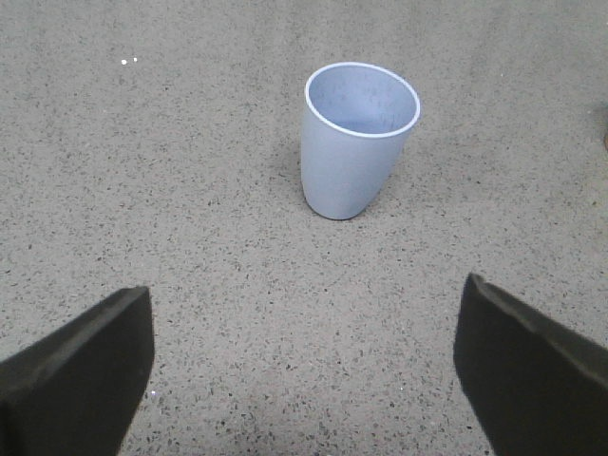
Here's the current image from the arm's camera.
Please estimate how far the spot at pixel x=587, y=132 lies from the spot at pixel x=281, y=370. Measure in m. Digits only.
0.413
Please estimate how far the spot at pixel x=23, y=234 lies from the spot at pixel x=146, y=379. Measure in m. Digits only.
0.290
Please estimate how far the spot at pixel x=521, y=345 lies from the spot at pixel x=206, y=371. Measure in m. Digits only.
0.243
What is the depth separation between the spot at pixel x=521, y=345 and the spot at pixel x=23, y=234, the farther of the two in m? Digits only.
0.252
How far is the spot at pixel x=206, y=371 from where the picture was taken in m? Digits only.
0.290
The spot at pixel x=146, y=379 nearer to the lens than the spot at pixel x=587, y=132? (yes/no)
Yes
what is distance of the spot at pixel x=281, y=370 to the camera
Measure in m. Digits only.
0.297
Estimate depth: the spot at pixel x=313, y=422. Measure in m. Digits only.
0.280
